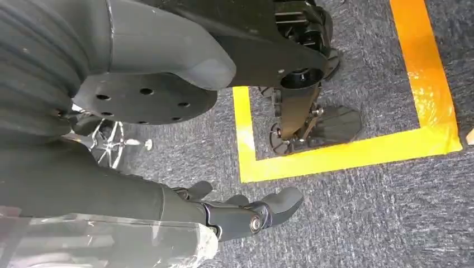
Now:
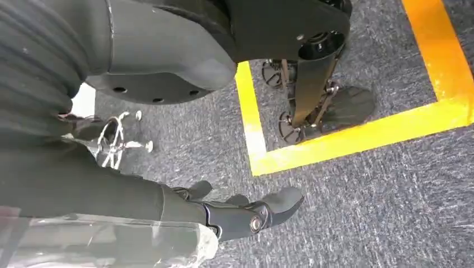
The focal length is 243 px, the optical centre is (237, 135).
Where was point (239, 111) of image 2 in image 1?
[233, 118]
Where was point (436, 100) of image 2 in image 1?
[419, 126]
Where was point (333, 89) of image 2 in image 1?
[318, 111]
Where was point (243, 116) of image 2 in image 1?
[237, 123]
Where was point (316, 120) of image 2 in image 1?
[304, 136]
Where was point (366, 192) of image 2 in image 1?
[347, 209]
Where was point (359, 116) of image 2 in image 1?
[346, 134]
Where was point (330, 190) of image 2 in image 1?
[313, 203]
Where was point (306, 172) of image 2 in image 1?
[292, 183]
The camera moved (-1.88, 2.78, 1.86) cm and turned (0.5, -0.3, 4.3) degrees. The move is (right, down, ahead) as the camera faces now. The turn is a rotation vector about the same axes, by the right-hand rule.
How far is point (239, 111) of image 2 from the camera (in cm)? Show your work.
Same point in image 1: (233, 118)
Lens distortion: small
Without the rotation = (233, 118) rotated by (-0.5, 0.3, -4.3) degrees = (233, 120)
Parallax in y = 120 − 111 = 9 px, too small to triangulate
Estimated depth ≈ 75.9 cm
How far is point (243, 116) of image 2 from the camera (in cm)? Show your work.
Same point in image 1: (237, 123)
Lens distortion: small
Without the rotation = (237, 123) rotated by (-0.5, 0.3, -4.3) degrees = (237, 125)
Parallax in y = 125 − 116 = 9 px, too small to triangulate
Estimated depth ≈ 74.7 cm
